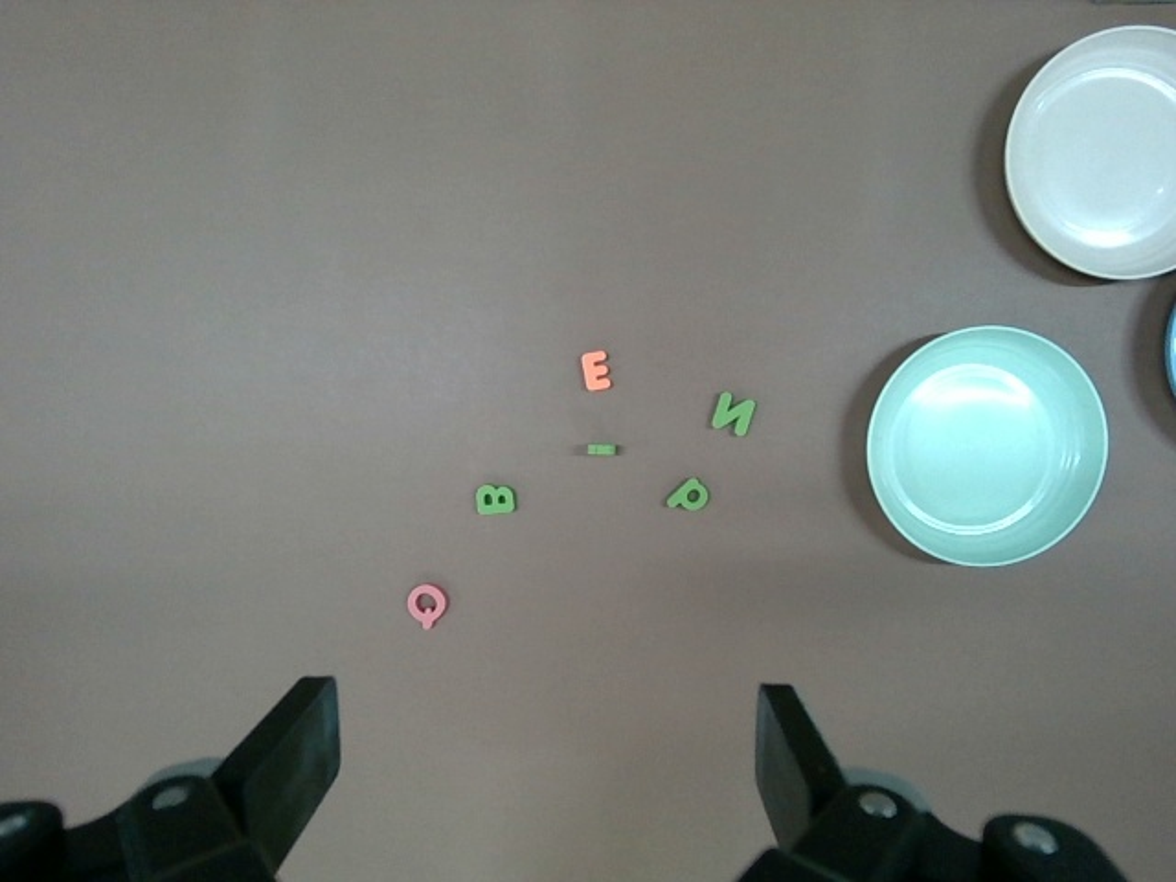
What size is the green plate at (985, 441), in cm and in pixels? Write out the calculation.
Real size ≈ 19.3 cm
Opposite edges: (868, 445), (1107, 445)
Apparent size = 1107 − 868 = 239 px
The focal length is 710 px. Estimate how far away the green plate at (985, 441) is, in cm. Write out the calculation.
Distance = focal length × real size / apparent size = 710 × 19.3 / 239 = 57.3 cm
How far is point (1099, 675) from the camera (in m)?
0.616
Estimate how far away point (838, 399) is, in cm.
60.5
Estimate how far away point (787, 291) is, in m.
0.600
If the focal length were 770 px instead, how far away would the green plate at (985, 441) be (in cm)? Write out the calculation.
Distance = focal length × real size / apparent size = 770 × 19.3 / 239 = 62.2 cm
